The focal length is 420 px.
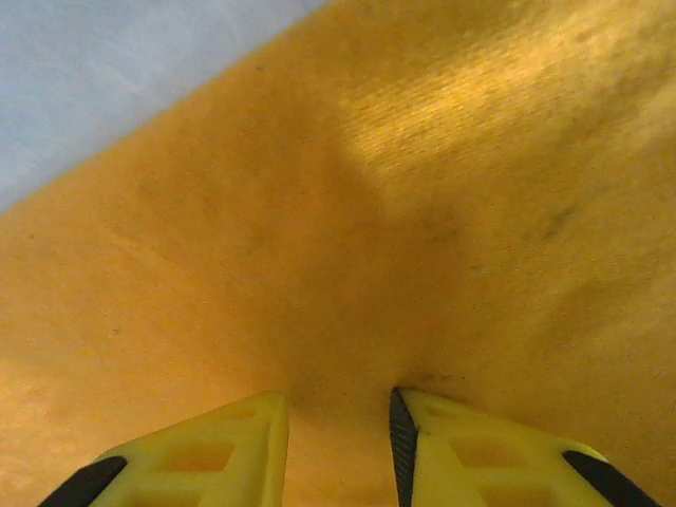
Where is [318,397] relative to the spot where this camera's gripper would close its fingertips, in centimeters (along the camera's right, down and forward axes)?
(-0.5, -0.1, 0.6)

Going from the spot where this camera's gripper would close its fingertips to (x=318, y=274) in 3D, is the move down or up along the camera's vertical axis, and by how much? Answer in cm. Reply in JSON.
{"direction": "up", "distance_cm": 3.1}

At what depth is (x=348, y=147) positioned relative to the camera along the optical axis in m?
0.065

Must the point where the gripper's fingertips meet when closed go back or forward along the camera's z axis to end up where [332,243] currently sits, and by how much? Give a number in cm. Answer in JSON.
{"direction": "back", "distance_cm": 1.7}

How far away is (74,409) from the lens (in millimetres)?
131

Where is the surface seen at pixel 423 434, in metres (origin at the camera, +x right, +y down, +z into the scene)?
(0.015, 0.030, 0.069)

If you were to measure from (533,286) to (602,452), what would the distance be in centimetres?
4.6

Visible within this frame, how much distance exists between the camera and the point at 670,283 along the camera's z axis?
64 mm

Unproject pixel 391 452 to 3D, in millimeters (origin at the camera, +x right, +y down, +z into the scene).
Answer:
(15, 49, 103)

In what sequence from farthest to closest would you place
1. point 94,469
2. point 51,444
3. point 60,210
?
point 51,444
point 60,210
point 94,469

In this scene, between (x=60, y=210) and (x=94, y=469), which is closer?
(x=94, y=469)

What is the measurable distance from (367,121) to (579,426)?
0.075m

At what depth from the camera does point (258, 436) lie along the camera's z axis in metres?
0.069

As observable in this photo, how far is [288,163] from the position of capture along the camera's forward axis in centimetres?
6.9

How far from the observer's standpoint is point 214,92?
0.065m

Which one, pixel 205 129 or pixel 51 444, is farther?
pixel 51 444

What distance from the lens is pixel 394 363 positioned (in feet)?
0.287

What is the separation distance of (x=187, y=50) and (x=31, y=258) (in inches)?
2.68

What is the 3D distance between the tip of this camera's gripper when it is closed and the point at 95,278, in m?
0.064

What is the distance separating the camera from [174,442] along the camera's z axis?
0.225 ft

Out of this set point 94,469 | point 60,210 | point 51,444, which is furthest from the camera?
point 51,444

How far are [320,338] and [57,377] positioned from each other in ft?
0.296

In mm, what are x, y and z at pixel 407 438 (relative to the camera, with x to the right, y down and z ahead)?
(14, 34, 75)

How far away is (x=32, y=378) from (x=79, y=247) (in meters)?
0.065

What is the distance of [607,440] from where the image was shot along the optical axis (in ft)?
0.278

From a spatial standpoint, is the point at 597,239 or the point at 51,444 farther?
the point at 51,444
